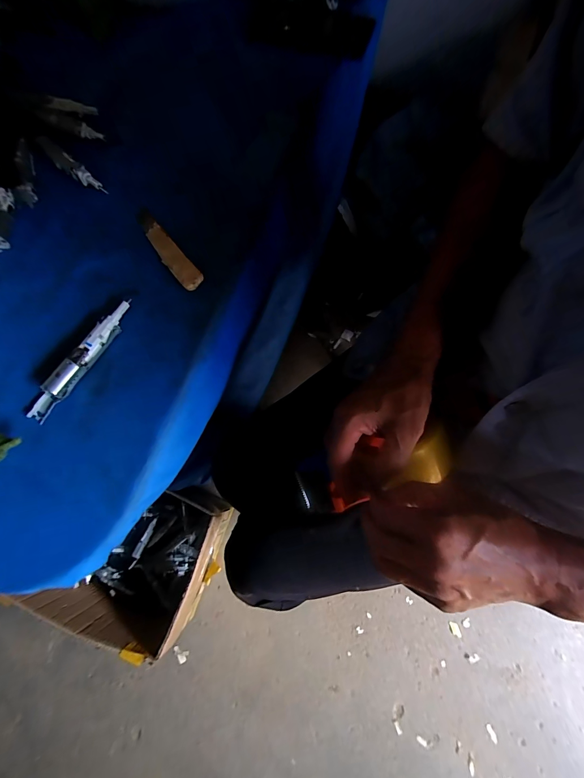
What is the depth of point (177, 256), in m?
0.325
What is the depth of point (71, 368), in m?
0.287
